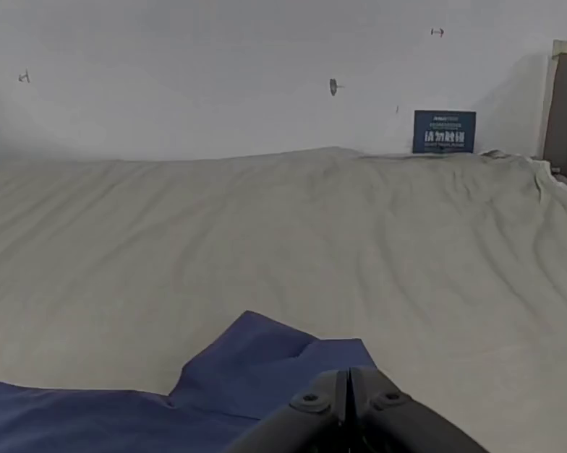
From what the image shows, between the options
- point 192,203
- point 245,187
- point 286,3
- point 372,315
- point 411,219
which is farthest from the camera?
point 286,3

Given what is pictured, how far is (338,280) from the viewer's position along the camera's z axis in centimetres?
54.9

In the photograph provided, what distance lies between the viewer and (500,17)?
88.5 centimetres

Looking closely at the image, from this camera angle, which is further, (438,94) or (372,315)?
(438,94)

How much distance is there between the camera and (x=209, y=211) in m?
0.772

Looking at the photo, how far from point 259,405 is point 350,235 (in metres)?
0.348

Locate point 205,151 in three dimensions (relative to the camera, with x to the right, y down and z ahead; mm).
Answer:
(-227, -210, 1153)

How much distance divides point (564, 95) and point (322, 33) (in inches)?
25.03

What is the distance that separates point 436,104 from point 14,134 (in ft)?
4.420

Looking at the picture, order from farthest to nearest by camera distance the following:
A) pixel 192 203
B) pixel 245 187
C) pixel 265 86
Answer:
1. pixel 265 86
2. pixel 245 187
3. pixel 192 203

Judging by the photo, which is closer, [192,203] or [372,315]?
[372,315]

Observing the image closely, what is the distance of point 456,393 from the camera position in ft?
1.189

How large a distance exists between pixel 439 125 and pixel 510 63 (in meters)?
0.270

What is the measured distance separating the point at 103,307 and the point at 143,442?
228 mm

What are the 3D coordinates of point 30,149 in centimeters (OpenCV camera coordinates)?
(-86.4, -23.5, 122.1)

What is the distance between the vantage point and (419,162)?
0.961 m

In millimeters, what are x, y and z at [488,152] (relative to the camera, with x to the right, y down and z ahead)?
(576, -208, 1047)

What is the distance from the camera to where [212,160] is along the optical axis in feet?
3.629

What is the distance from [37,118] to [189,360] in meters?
1.118

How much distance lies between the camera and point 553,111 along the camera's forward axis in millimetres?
855

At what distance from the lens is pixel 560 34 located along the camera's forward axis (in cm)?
87.1

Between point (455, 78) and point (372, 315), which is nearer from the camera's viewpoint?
point (372, 315)

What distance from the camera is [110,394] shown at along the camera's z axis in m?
0.385
